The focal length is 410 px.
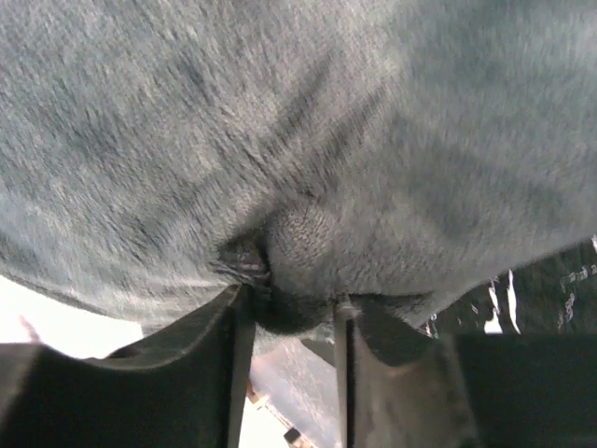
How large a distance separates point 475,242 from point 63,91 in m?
0.134

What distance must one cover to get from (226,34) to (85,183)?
0.224 feet

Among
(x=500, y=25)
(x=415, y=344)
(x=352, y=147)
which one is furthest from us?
(x=352, y=147)

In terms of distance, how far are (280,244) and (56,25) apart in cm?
9.1

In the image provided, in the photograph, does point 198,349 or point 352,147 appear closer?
point 198,349

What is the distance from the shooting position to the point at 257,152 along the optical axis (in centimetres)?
12.3

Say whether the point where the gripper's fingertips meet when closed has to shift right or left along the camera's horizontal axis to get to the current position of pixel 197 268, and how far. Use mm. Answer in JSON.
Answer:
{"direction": "left", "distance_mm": 34}

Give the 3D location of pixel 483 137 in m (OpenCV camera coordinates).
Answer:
(0.052, -0.024, 0.112)

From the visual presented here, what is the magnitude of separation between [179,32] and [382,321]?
96 millimetres

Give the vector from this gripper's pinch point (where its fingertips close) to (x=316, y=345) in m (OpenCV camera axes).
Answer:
(0.022, 0.116, 0.297)

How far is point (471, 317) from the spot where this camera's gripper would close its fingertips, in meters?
0.125

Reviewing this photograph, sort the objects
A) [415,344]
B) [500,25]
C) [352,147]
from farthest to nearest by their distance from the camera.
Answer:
1. [352,147]
2. [500,25]
3. [415,344]

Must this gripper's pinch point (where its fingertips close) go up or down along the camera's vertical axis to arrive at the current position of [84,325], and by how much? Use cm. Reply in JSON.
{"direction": "down", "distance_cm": 12.8}

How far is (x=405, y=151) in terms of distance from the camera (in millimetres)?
119

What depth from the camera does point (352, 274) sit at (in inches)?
5.15

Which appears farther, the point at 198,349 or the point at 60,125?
the point at 60,125

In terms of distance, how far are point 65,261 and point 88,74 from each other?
0.071 m

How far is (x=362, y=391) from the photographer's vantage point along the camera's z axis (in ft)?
0.261

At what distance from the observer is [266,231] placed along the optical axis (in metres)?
0.137

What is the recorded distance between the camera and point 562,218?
11.9cm

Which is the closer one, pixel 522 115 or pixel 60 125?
pixel 522 115

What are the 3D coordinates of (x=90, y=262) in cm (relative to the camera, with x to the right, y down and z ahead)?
(-7.6, 1.4, 15.1)

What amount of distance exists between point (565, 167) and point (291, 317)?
9.9 cm

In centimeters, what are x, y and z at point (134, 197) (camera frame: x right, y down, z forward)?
(-5.4, -0.9, 13.6)

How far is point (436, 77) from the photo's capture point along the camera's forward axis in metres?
0.110

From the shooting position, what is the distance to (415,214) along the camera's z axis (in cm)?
12.4

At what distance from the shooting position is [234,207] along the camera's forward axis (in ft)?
0.433
